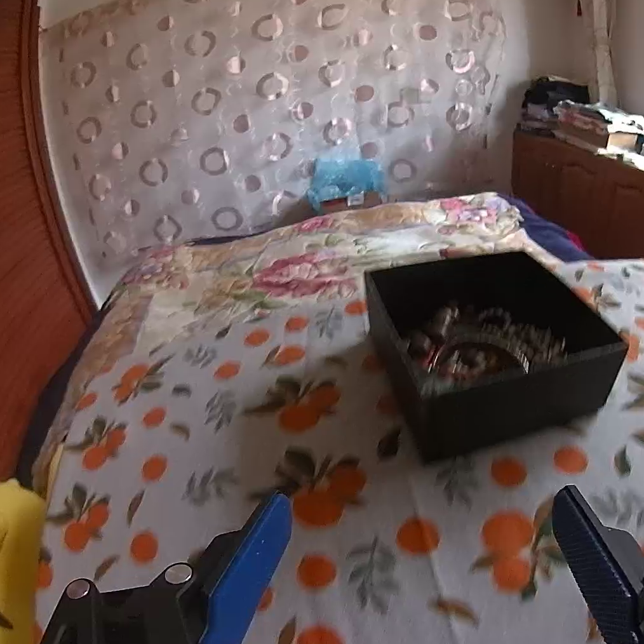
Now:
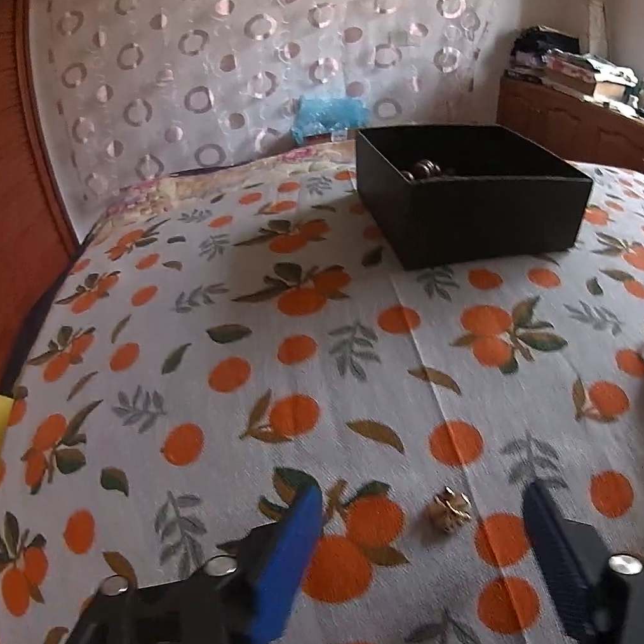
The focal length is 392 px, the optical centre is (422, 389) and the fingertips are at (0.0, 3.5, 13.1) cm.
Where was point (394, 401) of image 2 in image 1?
[414, 636]
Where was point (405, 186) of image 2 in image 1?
[418, 392]
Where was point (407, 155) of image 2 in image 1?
[423, 301]
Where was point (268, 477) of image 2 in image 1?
out of view
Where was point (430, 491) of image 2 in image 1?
out of view
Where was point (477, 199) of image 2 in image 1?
[502, 395]
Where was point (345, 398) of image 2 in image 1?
[367, 632]
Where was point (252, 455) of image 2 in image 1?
out of view
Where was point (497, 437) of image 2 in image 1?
out of view
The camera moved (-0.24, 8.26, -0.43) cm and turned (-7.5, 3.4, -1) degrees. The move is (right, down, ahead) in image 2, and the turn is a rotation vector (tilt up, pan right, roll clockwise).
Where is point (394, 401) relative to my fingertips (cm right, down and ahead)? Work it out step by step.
In image 1: (414, 636)
Lens distortion: too large to triangulate
Depth by eye ≈ 16.3 cm
Right of the camera = (x - centre x) · depth / focal length = (394 - 422) · 16.3 / 392 = -1.2 cm
Down from the camera = (y - centre y) · depth / focal length = (401 - 389) · 16.3 / 392 = 0.5 cm
Offset = (right, down, depth) - fingertips = (-1.2, 0.5, 16.3) - (0.0, 3.5, 13.1) = (-1.2, -3.0, 3.2) cm
Is that point where the fingertips would close? no
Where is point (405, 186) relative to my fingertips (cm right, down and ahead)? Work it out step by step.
In image 1: (418, 392)
Lens distortion: too large to triangulate
Depth by eye ≈ 18.0 cm
Right of the camera ≈ -0.9 cm
Down from the camera ≈ -10.3 cm
Offset = (right, down, depth) - fingertips = (-0.9, -10.3, 18.0) - (0.0, 3.5, 13.1) = (-0.9, -13.8, 4.9) cm
Is that point where the fingertips would close? no
